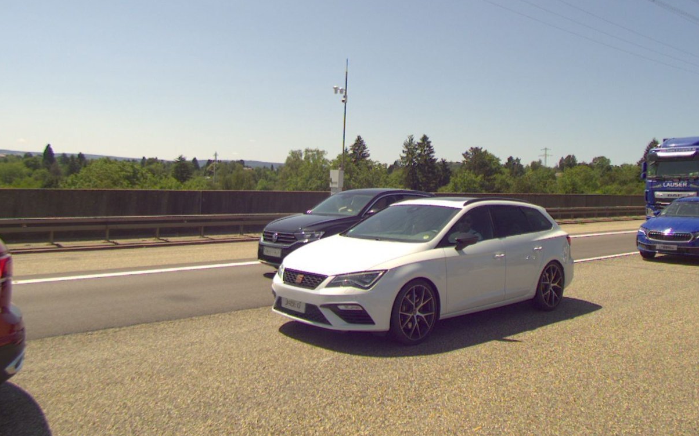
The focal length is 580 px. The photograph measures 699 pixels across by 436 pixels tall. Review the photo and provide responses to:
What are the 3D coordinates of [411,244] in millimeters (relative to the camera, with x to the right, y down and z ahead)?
(631, 267, 5969)

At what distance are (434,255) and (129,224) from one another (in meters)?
11.2

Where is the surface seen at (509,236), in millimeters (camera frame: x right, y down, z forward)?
(1901, 213, 6928)

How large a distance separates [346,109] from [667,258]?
11.4 metres

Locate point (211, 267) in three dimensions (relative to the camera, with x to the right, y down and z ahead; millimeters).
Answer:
(-2653, 909, 11066)

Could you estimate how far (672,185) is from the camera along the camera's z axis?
76.7 ft

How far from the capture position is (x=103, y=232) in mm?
15666

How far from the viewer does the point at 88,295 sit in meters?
8.02

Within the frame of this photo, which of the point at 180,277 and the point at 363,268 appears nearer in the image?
the point at 363,268

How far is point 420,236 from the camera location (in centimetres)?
631

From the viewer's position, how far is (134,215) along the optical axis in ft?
53.3

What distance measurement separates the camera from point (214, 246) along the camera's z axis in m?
15.3

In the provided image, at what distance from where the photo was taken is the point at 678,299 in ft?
27.1

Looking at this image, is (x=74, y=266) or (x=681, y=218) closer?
(x=74, y=266)

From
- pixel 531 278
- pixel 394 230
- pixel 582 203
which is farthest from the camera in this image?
pixel 582 203

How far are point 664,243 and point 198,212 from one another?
12.5 metres

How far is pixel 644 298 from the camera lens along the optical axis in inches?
330

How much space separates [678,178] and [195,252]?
63.9 ft

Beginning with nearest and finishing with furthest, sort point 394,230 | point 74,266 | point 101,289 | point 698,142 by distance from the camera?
1. point 394,230
2. point 101,289
3. point 74,266
4. point 698,142

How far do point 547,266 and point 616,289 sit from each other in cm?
247

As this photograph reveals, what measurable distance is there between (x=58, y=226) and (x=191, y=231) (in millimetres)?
4186

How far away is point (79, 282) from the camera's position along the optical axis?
913 centimetres
